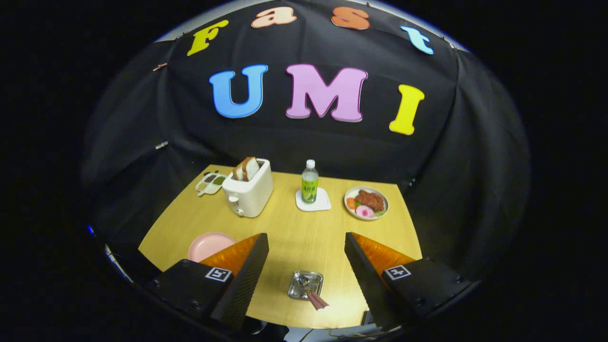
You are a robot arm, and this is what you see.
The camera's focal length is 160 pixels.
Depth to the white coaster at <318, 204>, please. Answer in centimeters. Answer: Roughly 62.6 centimeters.
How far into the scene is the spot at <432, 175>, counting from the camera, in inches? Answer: Roughly 28.2 inches.
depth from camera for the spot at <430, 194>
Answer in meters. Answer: Roughly 0.735 meters.
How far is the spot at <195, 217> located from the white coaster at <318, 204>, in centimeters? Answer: Roughly 54.6 centimeters.
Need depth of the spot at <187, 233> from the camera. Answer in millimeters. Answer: Roughly 447 millimeters.
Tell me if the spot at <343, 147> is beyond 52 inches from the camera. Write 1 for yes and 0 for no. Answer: 0
